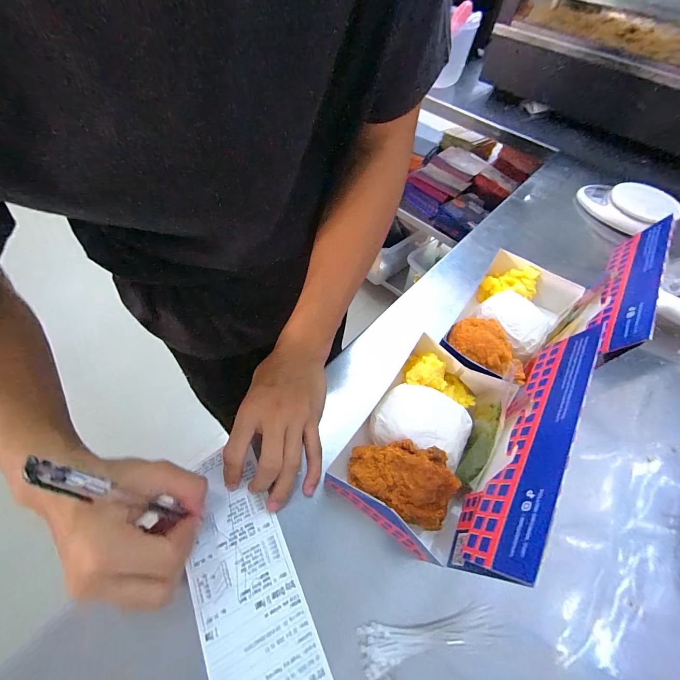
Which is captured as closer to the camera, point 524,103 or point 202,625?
point 202,625

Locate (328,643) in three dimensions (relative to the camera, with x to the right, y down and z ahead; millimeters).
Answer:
(-9, 232, 236)

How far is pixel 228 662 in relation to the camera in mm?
227

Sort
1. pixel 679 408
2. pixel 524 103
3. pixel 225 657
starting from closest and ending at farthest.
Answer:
pixel 225 657, pixel 679 408, pixel 524 103

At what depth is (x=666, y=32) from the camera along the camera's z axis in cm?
73.2

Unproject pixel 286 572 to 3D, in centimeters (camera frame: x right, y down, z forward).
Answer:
(-4.5, 19.4, 25.9)

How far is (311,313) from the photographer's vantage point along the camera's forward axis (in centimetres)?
32.1

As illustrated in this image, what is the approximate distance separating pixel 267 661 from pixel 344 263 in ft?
1.092

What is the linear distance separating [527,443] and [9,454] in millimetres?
371

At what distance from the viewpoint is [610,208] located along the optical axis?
0.540 metres

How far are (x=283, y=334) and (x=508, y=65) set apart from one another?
0.985m

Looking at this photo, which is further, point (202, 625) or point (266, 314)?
point (266, 314)

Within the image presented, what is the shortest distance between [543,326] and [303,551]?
348 millimetres

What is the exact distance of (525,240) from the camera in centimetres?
86.9

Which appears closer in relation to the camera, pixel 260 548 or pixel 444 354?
pixel 260 548

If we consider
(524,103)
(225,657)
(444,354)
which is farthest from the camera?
(524,103)

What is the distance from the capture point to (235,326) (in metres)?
0.409

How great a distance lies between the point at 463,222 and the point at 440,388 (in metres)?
0.844

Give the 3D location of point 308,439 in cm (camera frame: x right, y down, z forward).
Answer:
(-3.0, 9.6, 29.9)

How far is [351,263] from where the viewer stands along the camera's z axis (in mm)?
318

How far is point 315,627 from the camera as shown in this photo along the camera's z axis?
24.1 centimetres

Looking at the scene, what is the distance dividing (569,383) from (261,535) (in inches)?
10.65

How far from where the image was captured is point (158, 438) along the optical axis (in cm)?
40.6
